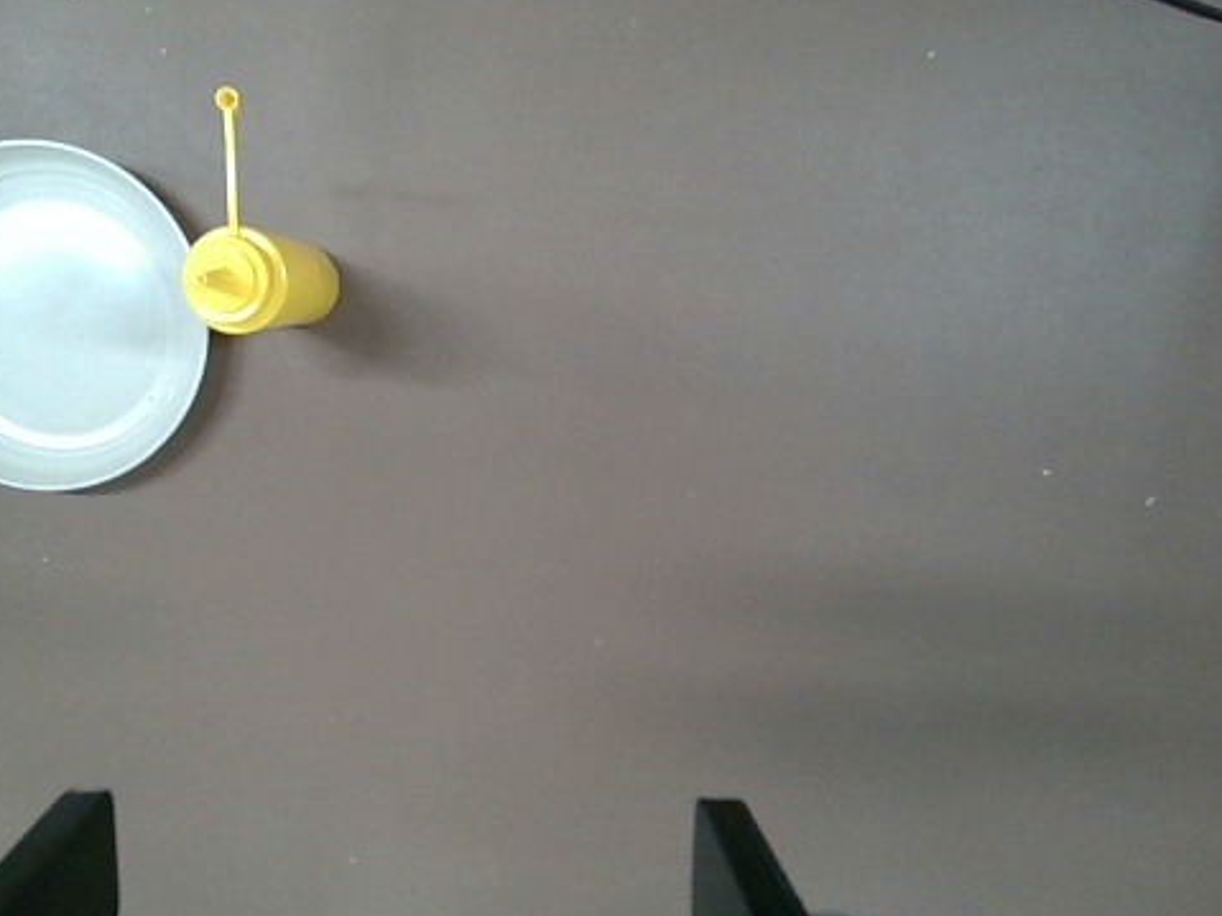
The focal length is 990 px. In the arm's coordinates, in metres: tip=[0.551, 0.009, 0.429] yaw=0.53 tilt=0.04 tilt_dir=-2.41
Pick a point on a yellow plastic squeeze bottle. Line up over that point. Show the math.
Yellow plastic squeeze bottle: pixel (253, 279)
Where the gripper would land: (479, 473)
Offset right in the picture ≈ -0.094 m
Offset up in the picture ≈ 0.106 m
Picture right, in the arm's axes = (cos(yaw), sin(yaw)) = (cos(0.53), sin(0.53)) = (0.863, 0.506)
Picture up, in the arm's axes = (-sin(yaw), cos(yaw)) = (-0.506, 0.863)
Move = offset right · picture right + offset up · picture up = -0.094 · (0.863, 0.506) + 0.106 · (-0.506, 0.863) = (-0.135, 0.044) m
Goal = tip + move = (0.551, 0.009) + (-0.135, 0.044) = (0.416, 0.053) m
Distance to move = √((-0.135)² + 0.044²) = 0.142 m
Already lined up (within 0.02 m)? 0.142 ≥ 0.02, so no
